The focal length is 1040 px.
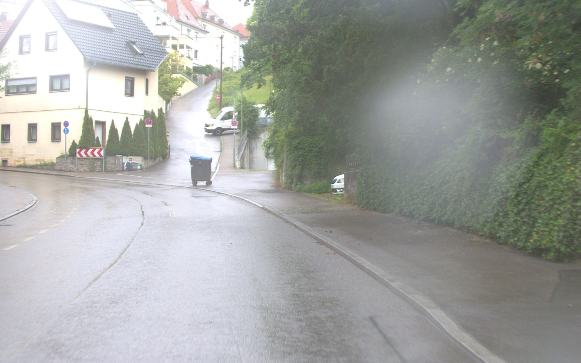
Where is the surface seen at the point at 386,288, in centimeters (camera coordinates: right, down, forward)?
(121, 136, 1283)

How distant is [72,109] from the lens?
223ft

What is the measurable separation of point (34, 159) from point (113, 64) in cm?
842

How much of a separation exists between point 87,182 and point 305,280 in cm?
5341

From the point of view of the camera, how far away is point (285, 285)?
12.9m

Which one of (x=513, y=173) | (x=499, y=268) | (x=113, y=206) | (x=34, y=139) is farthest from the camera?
(x=34, y=139)

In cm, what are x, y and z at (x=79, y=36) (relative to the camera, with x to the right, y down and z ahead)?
(-1371, -917, 6783)

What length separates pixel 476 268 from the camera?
1404cm

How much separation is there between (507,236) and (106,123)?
176 feet

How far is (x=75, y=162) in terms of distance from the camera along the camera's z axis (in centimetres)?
6645

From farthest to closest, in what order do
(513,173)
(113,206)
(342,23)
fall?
(113,206), (342,23), (513,173)

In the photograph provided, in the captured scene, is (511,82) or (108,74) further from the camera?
(108,74)

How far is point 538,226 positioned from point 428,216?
7.46m

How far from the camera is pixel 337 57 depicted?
25.4 metres

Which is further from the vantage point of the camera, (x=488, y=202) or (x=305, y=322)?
(x=488, y=202)

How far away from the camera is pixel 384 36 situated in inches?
1011

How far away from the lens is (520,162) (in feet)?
56.8

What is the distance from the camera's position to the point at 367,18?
24554mm

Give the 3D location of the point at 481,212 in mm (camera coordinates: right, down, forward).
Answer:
(3532, 625, 18979)

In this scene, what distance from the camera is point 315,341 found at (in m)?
9.02

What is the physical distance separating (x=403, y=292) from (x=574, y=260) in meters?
3.36

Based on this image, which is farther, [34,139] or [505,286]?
[34,139]

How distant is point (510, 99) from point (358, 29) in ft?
26.0
